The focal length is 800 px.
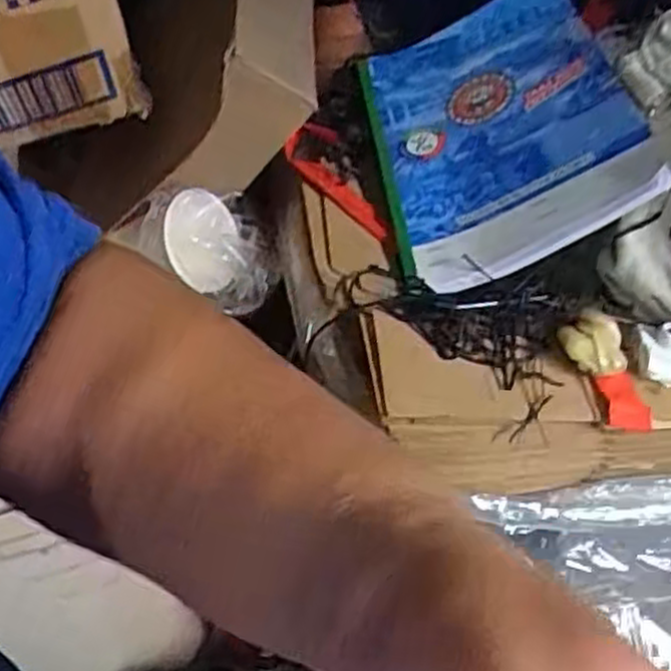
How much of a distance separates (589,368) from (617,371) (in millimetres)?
17

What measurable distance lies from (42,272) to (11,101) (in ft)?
0.82

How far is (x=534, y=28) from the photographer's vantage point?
0.56 meters

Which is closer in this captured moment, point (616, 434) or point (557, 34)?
point (616, 434)

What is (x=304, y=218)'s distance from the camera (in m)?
0.54

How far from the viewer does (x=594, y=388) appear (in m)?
0.45

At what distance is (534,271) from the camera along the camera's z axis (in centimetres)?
47.7

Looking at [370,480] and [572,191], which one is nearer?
[370,480]

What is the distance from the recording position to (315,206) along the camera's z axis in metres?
0.55

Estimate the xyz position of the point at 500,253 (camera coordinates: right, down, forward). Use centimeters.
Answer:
(9.9, -4.9, 47.9)

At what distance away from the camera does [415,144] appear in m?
0.56

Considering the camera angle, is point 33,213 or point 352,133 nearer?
point 33,213

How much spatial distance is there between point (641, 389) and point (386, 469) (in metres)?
0.31

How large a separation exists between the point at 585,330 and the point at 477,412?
8.2 cm

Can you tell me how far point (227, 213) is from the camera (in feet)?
1.91

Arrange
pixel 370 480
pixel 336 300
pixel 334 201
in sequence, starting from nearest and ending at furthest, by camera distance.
pixel 370 480, pixel 336 300, pixel 334 201

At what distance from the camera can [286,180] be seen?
1.847 ft

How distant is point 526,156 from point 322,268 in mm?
149

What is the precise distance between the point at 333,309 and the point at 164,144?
155 millimetres

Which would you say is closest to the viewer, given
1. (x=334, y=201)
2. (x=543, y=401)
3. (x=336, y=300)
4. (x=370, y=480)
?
(x=370, y=480)

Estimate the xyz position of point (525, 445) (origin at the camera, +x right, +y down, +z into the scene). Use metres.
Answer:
(0.105, 0.061, 0.444)

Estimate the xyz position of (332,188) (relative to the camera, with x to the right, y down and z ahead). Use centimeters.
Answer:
(-0.2, -10.3, 55.8)

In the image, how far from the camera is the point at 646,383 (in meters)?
0.46
